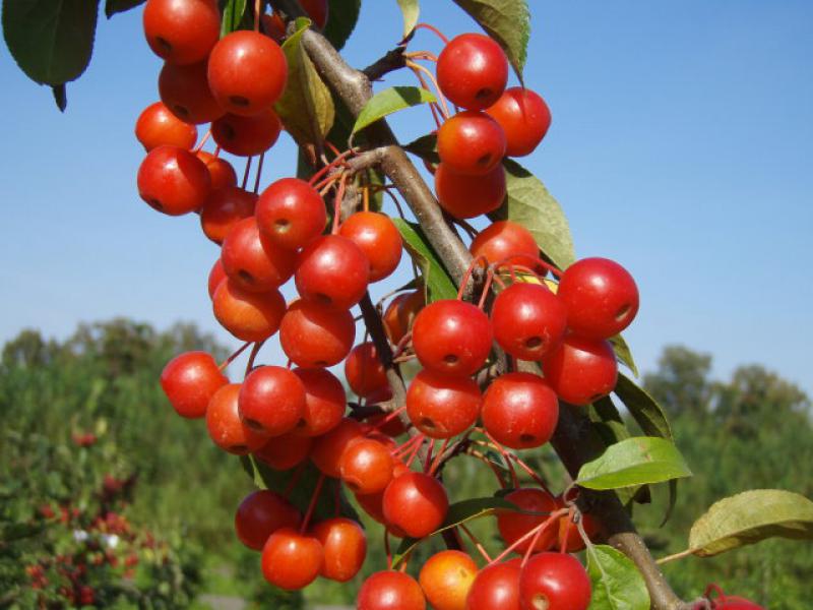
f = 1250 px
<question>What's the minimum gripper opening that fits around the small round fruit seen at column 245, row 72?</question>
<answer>roughly 2.0 centimetres</answer>
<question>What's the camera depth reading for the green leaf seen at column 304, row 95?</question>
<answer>roughly 31.8 centimetres</answer>
